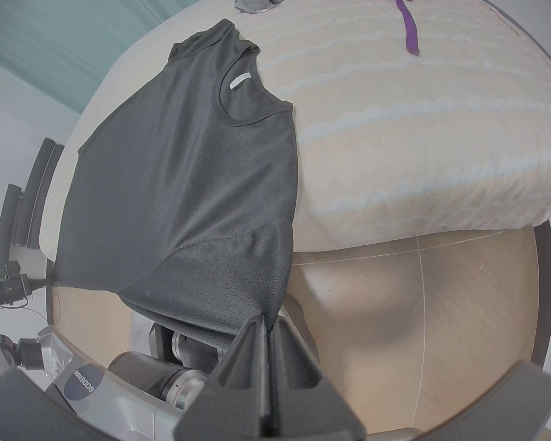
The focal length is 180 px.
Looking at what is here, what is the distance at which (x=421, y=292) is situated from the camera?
0.42 meters

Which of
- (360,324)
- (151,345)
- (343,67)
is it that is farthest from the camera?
(360,324)

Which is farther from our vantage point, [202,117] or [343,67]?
[202,117]

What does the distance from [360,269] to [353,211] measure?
0.40m

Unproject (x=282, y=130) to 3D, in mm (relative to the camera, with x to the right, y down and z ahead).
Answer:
(8, -88, 170)

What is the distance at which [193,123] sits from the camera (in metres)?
0.21

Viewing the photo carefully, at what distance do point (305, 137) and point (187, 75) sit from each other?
27.0 cm

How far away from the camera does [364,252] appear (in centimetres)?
50.2

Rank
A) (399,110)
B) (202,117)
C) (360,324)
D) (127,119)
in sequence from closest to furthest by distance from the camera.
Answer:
(399,110) → (202,117) → (127,119) → (360,324)

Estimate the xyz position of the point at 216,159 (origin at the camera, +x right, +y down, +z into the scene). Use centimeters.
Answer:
(-6.2, -6.5, 18.3)

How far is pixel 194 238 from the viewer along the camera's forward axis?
174 mm

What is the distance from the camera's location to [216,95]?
21.2 cm

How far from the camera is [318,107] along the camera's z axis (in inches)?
6.59

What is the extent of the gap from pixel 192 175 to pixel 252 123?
0.09 metres

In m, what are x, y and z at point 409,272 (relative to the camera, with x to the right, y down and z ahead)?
(0.381, 0.146, 0.446)

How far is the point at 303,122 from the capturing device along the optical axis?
16.8 cm

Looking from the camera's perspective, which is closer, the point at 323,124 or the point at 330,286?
the point at 323,124

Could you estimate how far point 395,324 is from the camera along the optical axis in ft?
1.37

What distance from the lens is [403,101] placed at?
143 mm

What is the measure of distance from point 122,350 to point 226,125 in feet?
3.97

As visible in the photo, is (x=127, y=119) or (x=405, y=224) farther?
(x=127, y=119)

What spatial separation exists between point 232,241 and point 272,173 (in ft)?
0.23

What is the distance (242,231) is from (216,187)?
5.6cm
